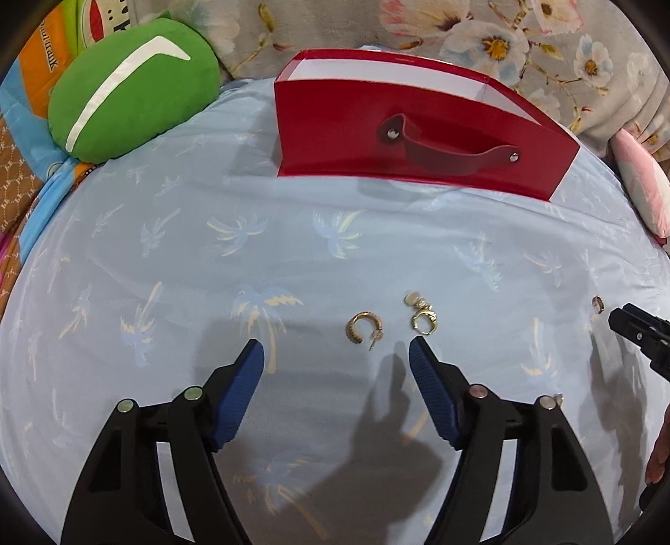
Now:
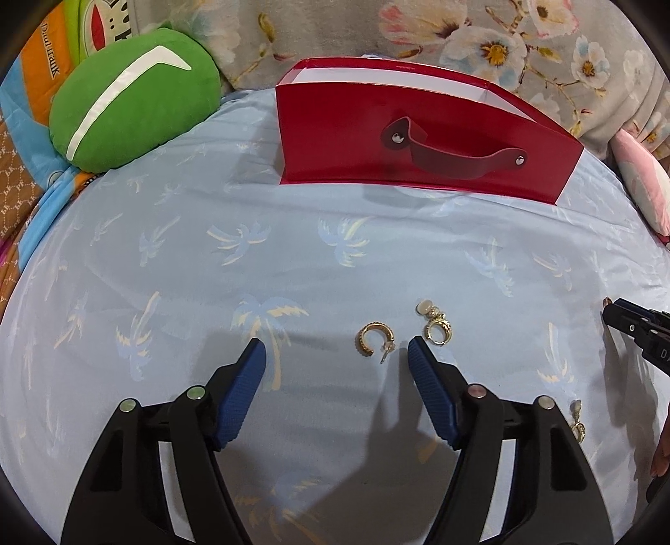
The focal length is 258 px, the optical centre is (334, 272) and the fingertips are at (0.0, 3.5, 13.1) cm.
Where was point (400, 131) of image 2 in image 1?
[395, 126]
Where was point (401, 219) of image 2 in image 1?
[394, 213]
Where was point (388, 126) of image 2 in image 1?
[384, 122]
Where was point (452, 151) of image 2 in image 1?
[446, 148]
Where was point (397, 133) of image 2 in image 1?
[393, 128]
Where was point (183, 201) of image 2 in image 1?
[183, 193]
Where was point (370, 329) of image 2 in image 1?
[360, 318]
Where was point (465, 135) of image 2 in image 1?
[460, 131]
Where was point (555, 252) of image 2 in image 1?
[546, 249]
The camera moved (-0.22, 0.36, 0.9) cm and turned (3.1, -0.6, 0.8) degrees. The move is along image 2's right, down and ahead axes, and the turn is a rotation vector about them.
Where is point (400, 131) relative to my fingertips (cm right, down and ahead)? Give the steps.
Match in image 1: (395, 126)
Lens distortion: too large to triangulate
Depth by eye ≈ 17.9 cm
Right of the camera ≈ 5.2 cm
Down from the camera ≈ -11.2 cm
Offset = (right, down, depth) - fingertips = (5.2, -11.2, 17.9) - (0.0, 3.5, 13.1) = (5.2, -14.7, 4.8) cm
Between the fingers? no
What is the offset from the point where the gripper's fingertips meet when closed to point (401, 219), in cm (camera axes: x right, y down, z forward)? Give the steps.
Match in image 1: (394, 213)
Lens distortion: small
With the camera's turn undone = (394, 213) rotated by (-3.1, 0.6, -0.8) degrees = (395, 227)
Parallax in y = 227 - 219 = 8 px, too small to triangulate
Depth by eye ≈ 18.7 cm
Right of the camera ≈ 5.0 cm
Down from the camera ≈ -3.9 cm
Offset = (right, down, depth) - fingertips = (5.0, -3.9, 18.7) - (0.0, 3.5, 13.1) = (5.0, -7.4, 5.6) cm
Between the fingers? no
